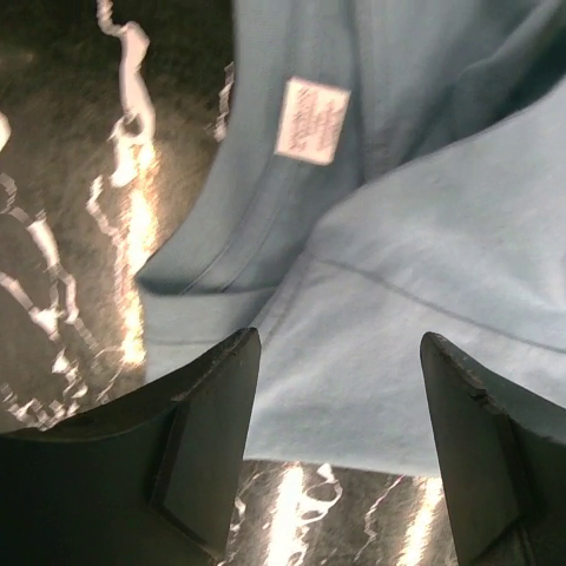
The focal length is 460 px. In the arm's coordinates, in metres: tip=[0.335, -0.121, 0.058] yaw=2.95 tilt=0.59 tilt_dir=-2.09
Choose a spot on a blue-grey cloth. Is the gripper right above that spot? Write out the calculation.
Blue-grey cloth: pixel (445, 224)
Going straight down, the gripper lands at: (318, 302)
Error right in the picture: about 0.047 m
Error up in the picture: about 0.034 m
Picture right, in the arm's axes = (cos(yaw), sin(yaw)) = (cos(2.95), sin(2.95)) = (-0.982, 0.190)
Picture up, in the arm's axes = (-sin(yaw), cos(yaw)) = (-0.190, -0.982)
Move = error right * picture right + error up * picture up = 0.047 * (-0.982, 0.190) + 0.034 * (-0.190, -0.982) = (-0.053, -0.024) m
Target = tip + move = (0.335, -0.121) + (-0.053, -0.024) = (0.282, -0.145) m
Length of the move = sqrt((-0.053)^2 + (-0.024)^2) = 0.058 m
Lined up (within 0.02 m)? 0.058 >= 0.02, so no
